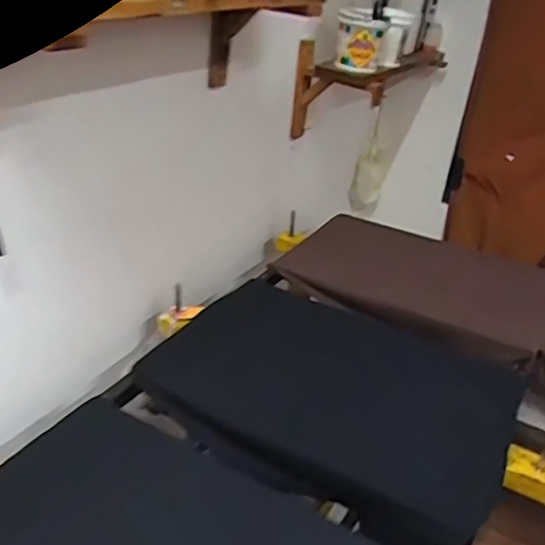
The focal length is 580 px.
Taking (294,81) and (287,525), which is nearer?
(287,525)

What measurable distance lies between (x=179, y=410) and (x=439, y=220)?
4.306 ft

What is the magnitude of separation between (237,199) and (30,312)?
643 mm

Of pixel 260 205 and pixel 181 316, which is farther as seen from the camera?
pixel 260 205

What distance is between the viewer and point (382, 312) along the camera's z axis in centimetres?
137.3

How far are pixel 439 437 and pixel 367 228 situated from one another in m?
0.568

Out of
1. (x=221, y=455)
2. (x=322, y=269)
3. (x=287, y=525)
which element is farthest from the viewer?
(x=322, y=269)

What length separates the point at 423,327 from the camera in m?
1.321

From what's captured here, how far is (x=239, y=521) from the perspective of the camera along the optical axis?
2.492 ft

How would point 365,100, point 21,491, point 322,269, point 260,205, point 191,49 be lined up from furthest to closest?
point 365,100 > point 260,205 > point 322,269 > point 191,49 > point 21,491

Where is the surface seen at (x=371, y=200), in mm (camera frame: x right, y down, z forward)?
(354, -256, 2077)

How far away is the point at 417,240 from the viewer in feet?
4.413

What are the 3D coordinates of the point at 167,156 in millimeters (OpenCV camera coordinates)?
(-219, -242, 1221)

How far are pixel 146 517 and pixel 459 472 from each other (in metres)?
1.072

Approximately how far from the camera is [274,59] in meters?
1.457

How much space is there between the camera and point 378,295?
54.49 inches

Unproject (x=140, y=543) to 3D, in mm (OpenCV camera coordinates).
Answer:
(-159, 324, 700)

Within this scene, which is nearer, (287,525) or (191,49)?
(287,525)

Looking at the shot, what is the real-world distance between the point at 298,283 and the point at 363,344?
22.9 cm

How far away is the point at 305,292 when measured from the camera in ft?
4.701

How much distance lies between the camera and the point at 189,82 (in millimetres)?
1166

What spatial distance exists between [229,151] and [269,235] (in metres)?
0.377

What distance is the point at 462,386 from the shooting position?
4.538ft
